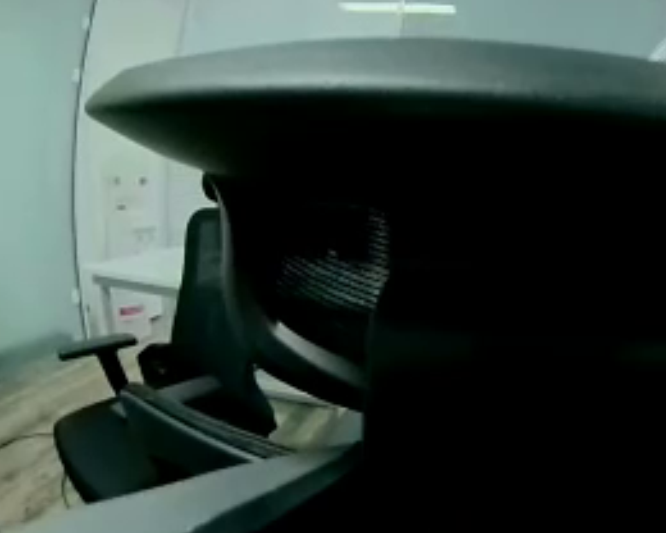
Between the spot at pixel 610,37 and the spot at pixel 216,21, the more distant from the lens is the spot at pixel 216,21.
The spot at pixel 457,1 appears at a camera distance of 4.9 feet.
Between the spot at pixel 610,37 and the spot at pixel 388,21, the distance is 3.4 feet.
